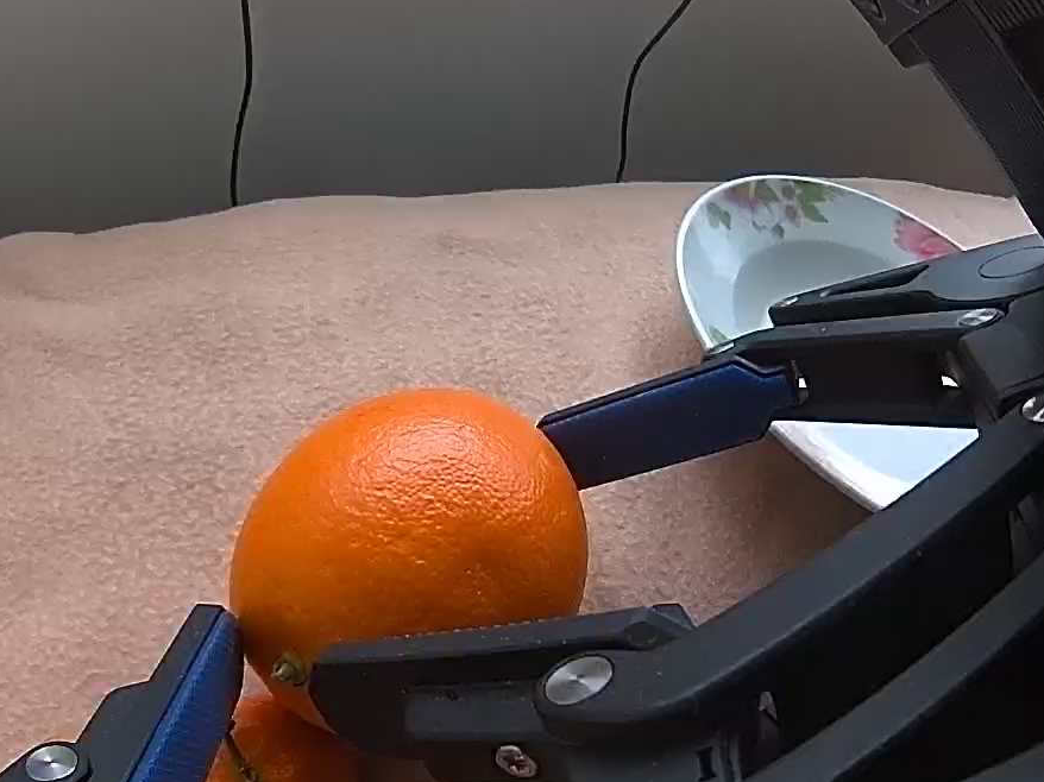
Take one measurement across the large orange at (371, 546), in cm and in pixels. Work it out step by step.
Physical size ≈ 6.3 cm
Endpoints: (231, 604), (565, 466)
Apparent size = √((565 - 231)² + (604 - 466)²) = 361 px
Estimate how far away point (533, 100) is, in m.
0.401
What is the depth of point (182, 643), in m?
0.101
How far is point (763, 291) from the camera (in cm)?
24.0
